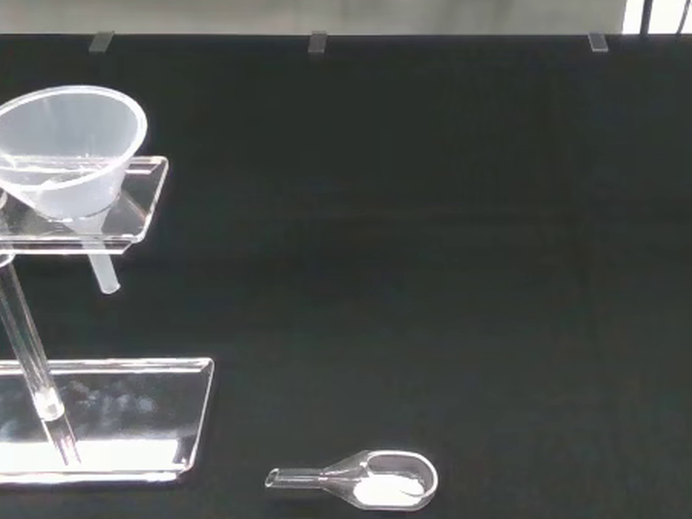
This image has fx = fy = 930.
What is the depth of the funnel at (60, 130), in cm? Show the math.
True size ≈ 7.2 cm
Edge pixels: (25, 202), (83, 86)
Size in pixels = √((83 − 25)² + (202 − 86)²) = 130 px
Depth = focal length × true size / size in pixels = 930 × 7.2 / 130 = 51.5 cm
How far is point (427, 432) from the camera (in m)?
0.626
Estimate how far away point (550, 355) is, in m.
0.682
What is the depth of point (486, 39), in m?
1.051
